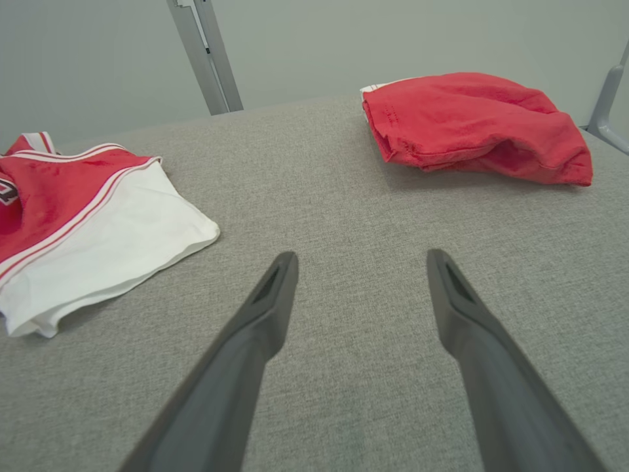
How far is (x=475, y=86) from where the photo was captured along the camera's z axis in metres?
0.257

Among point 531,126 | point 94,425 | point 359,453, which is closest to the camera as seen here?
point 359,453

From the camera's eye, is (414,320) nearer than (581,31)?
Yes

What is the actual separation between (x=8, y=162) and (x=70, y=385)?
216 mm

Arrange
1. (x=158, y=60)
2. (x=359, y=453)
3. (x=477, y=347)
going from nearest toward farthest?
(x=477, y=347)
(x=359, y=453)
(x=158, y=60)

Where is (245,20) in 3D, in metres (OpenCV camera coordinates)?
(-0.135, -0.422, 0.640)

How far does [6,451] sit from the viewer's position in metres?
0.160

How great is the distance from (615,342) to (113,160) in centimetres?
38.9

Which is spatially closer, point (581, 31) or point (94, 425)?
point (94, 425)

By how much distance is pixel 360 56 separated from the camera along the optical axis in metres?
0.693

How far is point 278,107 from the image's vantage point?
0.417 meters

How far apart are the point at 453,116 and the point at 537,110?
87 millimetres

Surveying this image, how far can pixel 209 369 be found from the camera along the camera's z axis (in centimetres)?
6.9

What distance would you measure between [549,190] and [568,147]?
33mm

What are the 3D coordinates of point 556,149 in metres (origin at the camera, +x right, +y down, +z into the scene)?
(0.170, -0.061, 0.209)

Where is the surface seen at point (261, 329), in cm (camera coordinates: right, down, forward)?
(-1.3, 2.3, 8.0)

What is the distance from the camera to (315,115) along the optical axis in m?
0.370

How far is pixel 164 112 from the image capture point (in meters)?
0.727

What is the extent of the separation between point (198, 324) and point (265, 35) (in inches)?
25.79

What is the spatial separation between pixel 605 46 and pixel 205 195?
3.316 feet

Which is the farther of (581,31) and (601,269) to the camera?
(581,31)

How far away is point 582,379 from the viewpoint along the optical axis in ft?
0.456

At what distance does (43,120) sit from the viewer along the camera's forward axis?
0.713m
